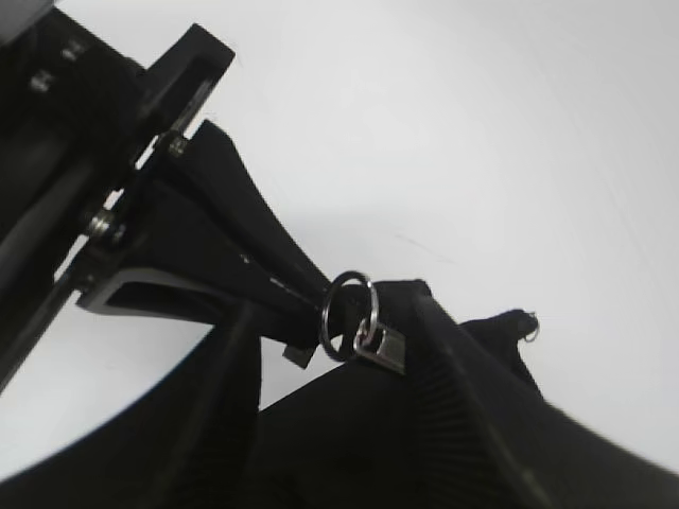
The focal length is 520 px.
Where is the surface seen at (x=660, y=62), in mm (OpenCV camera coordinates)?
(369, -201, 609)

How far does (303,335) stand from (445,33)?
1.427ft

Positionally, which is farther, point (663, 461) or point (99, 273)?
point (663, 461)

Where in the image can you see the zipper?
(364, 326)

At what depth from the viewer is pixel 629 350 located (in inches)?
16.43

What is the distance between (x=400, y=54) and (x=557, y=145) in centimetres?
17.2

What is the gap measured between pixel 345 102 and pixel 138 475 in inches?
15.95

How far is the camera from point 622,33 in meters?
0.608

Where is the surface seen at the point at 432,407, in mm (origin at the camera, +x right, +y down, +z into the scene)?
(17, 33, 100)

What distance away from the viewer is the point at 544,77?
0.533 metres

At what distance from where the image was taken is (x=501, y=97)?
0.501 m

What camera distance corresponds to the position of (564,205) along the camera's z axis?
1.530ft

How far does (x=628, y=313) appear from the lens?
43.4 centimetres

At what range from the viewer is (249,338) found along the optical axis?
0.103 m

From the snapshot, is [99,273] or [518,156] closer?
[99,273]

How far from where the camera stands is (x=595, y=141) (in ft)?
1.688

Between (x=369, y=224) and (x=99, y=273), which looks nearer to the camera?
(x=99, y=273)

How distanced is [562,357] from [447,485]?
1.122 ft
